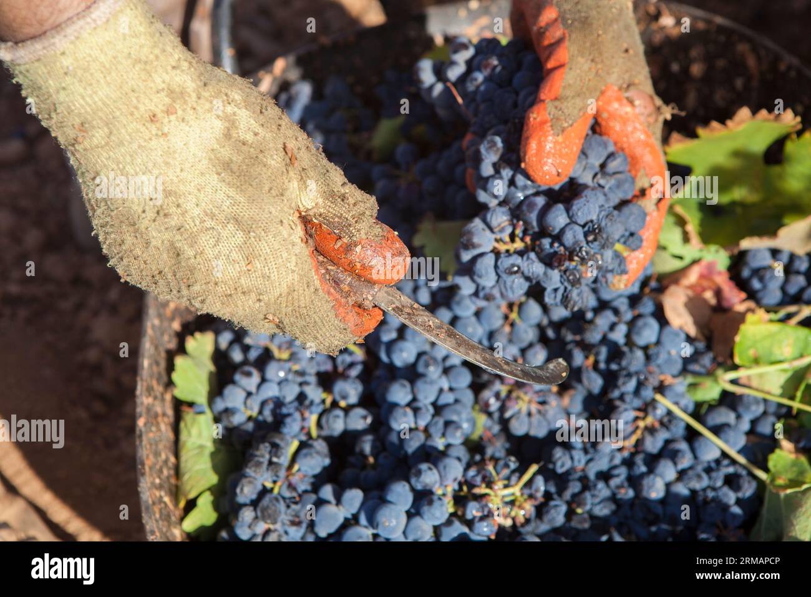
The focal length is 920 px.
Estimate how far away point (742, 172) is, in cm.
48.9
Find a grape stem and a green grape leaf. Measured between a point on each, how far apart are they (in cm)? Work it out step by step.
Grape stem: pixel (712, 438), depth ≈ 44.1 cm
Green grape leaf: pixel (199, 435), depth ≈ 45.6 cm
Gap across the image ≈ 25.0 cm
Depth gap = 45.6 - 44.1 = 1.5 cm
Total distance = √(gap across the image² + depth gap²) = √(25.0² + 1.5²) = 25.0 cm
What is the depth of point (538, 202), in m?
0.413
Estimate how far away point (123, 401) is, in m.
0.579
